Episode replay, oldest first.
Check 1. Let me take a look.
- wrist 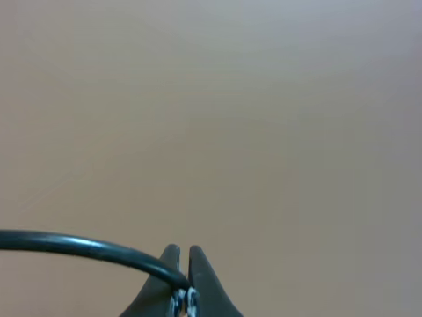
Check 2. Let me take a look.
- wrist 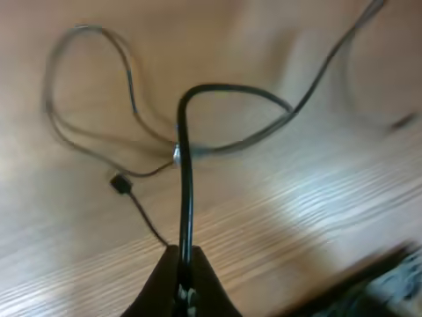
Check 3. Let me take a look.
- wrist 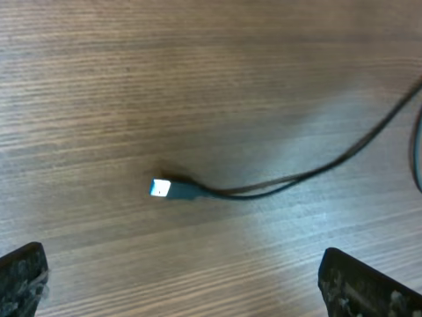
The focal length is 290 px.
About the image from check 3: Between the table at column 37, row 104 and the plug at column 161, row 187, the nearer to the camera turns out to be the table.
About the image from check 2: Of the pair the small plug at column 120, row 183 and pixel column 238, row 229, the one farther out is pixel column 238, row 229.
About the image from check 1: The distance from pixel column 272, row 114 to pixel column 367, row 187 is 0.104 metres.
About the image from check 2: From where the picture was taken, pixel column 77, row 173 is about 0.305 metres away.
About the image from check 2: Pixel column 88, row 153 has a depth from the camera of 0.305 metres.
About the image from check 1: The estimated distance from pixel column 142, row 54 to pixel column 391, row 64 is 0.204 metres.
